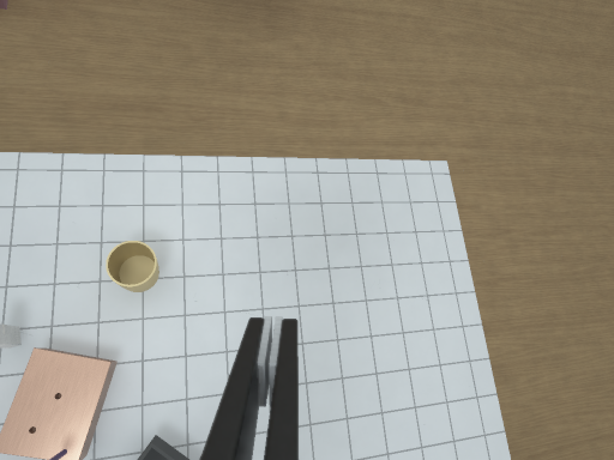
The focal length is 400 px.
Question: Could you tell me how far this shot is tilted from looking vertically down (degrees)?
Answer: 22

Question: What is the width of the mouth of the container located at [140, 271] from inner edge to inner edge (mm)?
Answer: 48

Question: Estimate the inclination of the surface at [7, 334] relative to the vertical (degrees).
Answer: 0

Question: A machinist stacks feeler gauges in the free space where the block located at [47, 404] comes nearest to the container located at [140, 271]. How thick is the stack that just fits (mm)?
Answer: 78

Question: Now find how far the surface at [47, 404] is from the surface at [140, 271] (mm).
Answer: 165

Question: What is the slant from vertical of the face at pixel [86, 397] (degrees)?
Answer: 90

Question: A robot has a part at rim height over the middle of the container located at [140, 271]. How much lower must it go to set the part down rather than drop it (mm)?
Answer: 56

